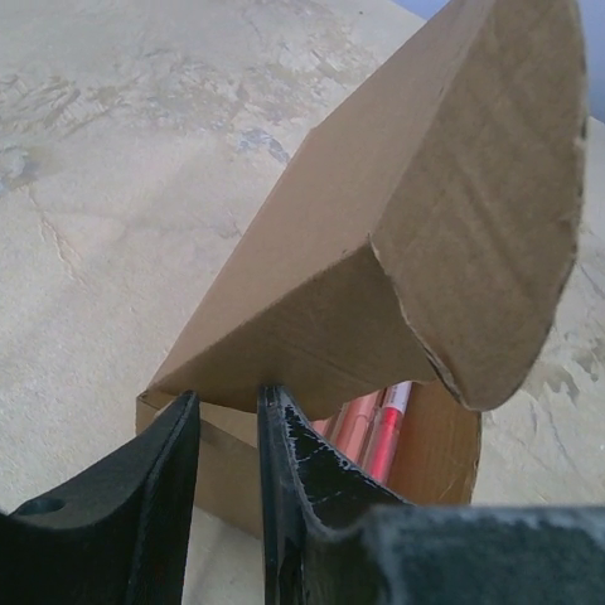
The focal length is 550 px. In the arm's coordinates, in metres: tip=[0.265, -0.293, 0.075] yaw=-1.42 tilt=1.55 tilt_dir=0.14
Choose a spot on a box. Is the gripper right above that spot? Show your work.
Box: at (454, 265)
Spot straight below the gripper: (236, 394)
Offset right in the picture ≈ 0.010 m
Offset up in the picture ≈ -0.026 m (as if seen from straight overhead; perspective puts the point's pixel above the landing spot)
Picture right, in the arm's axes = (cos(yaw), sin(yaw)) = (cos(-1.42), sin(-1.42)) = (0.150, -0.989)
Picture up, in the arm's axes = (-sin(yaw), cos(yaw)) = (0.989, 0.150)
Move = offset right × picture right + offset up × picture up = 0.010 × (0.150, -0.989) + (-0.026) × (0.989, 0.150) = (-0.024, -0.014) m
Target = tip + move = (0.265, -0.293) + (-0.024, -0.014) = (0.241, -0.307) m
Distance to move = √((-0.024)² + (-0.014)²) = 0.028 m
Lined up (within 0.02 m)? 0.028 ≥ 0.02, so no
